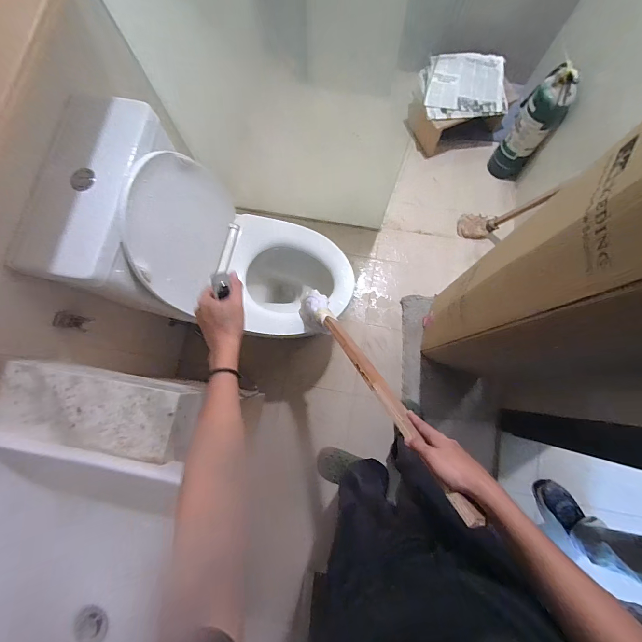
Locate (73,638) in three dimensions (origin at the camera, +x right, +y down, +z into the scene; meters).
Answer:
(-0.401, 0.515, 0.535)

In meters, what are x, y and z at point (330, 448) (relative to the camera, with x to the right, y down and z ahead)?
(0.038, 0.511, 1.309)

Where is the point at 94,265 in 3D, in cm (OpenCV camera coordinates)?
(-43.1, -10.6, 62.4)

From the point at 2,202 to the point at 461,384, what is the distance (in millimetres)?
1452

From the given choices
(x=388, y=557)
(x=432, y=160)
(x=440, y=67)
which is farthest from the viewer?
(x=432, y=160)

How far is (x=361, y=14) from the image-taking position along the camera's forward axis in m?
1.487

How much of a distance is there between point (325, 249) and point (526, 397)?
808 millimetres

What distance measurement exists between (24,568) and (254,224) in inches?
35.84

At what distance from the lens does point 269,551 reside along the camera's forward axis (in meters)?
1.206

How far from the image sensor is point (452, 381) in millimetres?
1358

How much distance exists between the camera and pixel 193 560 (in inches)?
12.25

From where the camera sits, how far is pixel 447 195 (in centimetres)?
153.2

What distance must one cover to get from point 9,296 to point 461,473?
86.2cm

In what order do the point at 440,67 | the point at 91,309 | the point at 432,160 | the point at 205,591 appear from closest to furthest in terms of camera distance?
the point at 205,591 < the point at 91,309 < the point at 440,67 < the point at 432,160

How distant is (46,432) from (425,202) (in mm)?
1596

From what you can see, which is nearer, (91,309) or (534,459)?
(91,309)

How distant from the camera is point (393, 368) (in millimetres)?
1379

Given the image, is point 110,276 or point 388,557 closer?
point 388,557

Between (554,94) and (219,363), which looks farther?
(554,94)

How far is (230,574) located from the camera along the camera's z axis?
32.4cm

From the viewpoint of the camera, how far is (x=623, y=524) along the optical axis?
165.1 centimetres

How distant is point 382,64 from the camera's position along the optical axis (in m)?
1.582

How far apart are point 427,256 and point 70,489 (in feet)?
4.626
